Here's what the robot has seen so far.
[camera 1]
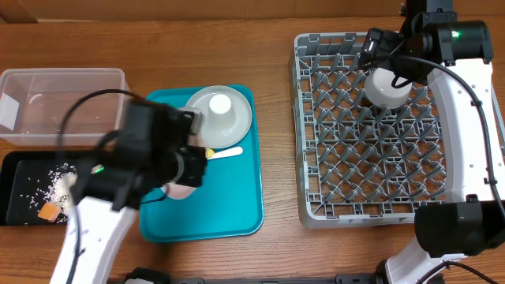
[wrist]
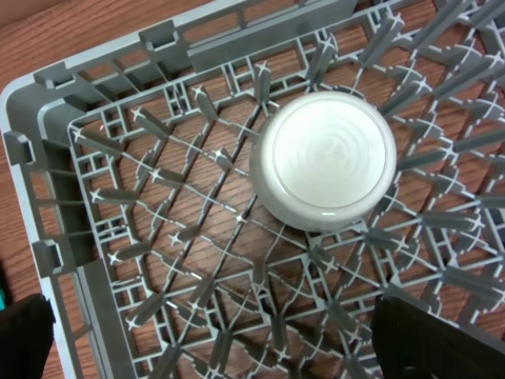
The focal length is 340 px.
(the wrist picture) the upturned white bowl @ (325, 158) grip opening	0.11 meters
